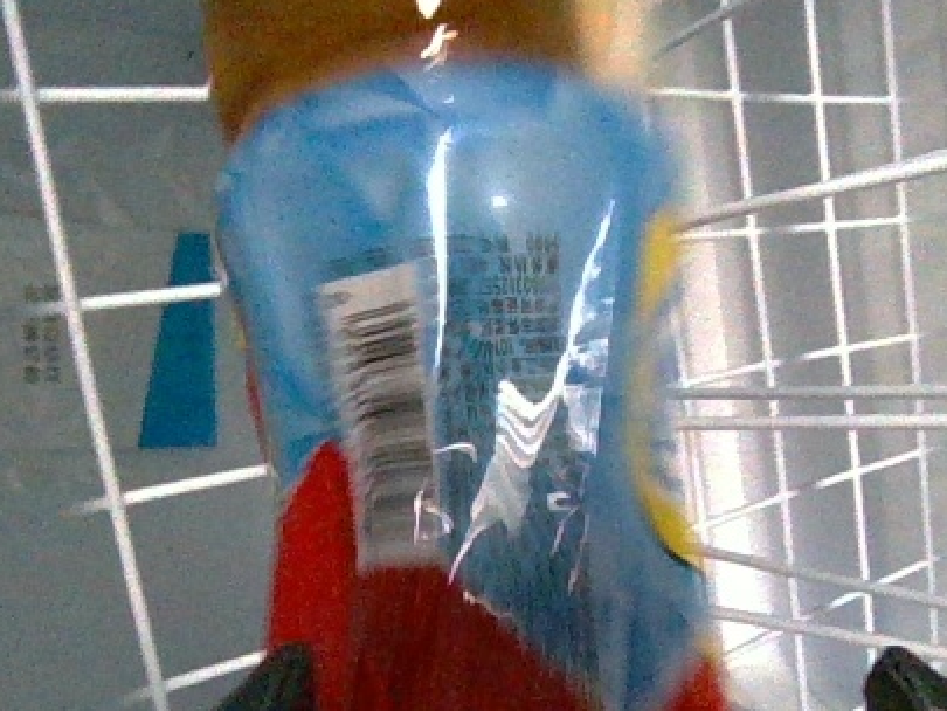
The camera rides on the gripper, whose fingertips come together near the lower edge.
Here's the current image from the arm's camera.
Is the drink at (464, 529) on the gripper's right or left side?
left
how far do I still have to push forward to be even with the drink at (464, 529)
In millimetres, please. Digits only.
6
